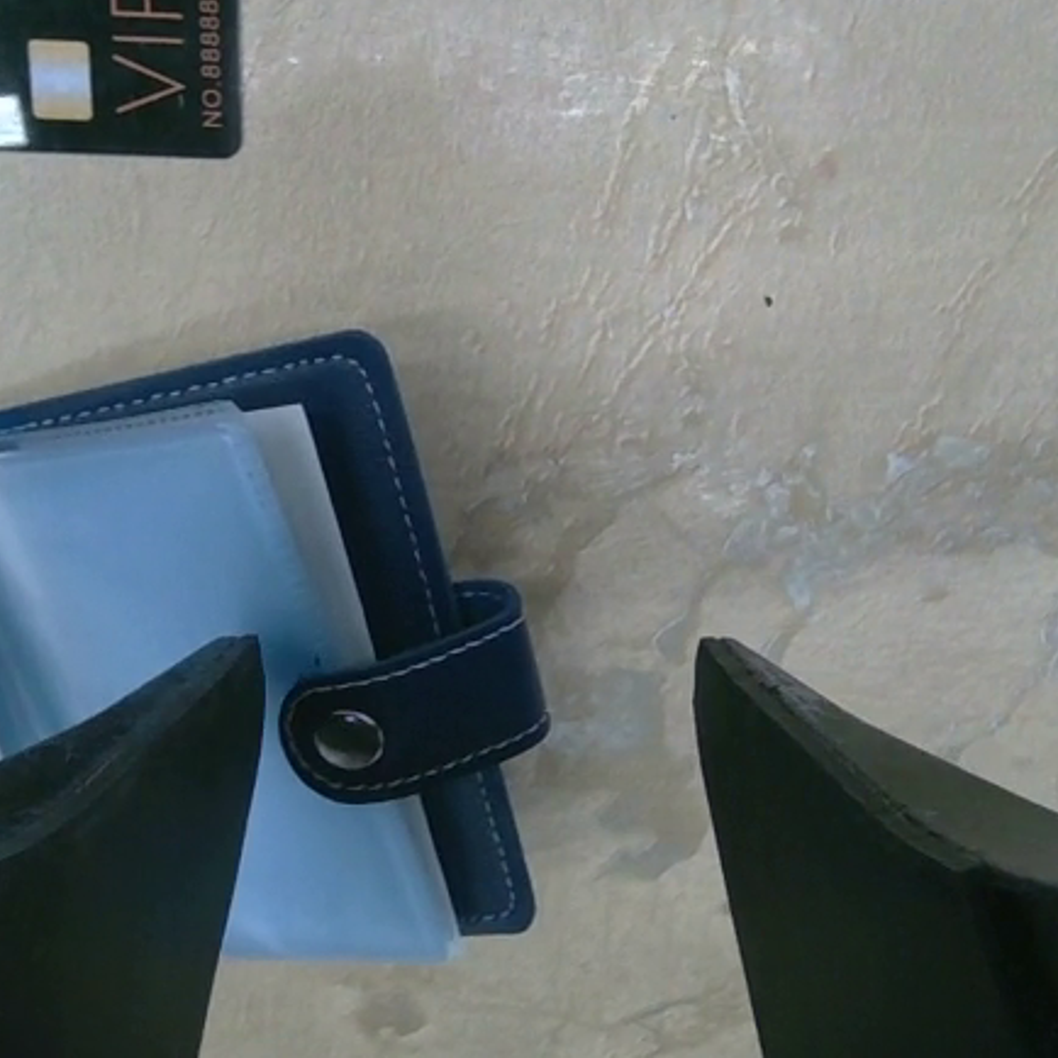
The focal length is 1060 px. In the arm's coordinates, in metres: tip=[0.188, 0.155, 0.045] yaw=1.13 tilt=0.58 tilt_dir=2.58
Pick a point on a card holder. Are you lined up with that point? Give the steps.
Card holder: pixel (88, 510)
Where the gripper would land: (479, 674)
Error right in the image ≈ -0.056 m
Error up in the image ≈ 0.021 m
Image right, in the arm's axes = (cos(yaw), sin(yaw)) = (cos(1.13), sin(1.13)) = (0.427, 0.904)
Image up, in the arm's axes = (-sin(yaw), cos(yaw)) = (-0.904, 0.427)
Move = error right · image right + error up · image up = -0.056 · (0.427, 0.904) + 0.021 · (-0.904, 0.427) = (-0.043, -0.042) m
Goal = tip + move = (0.188, 0.155) + (-0.043, -0.042) = (0.145, 0.113) m
Distance to move = √((-0.043)² + (-0.042)²) = 0.060 m
Lined up (within 0.02 m)? 0.060 ≥ 0.02, so no
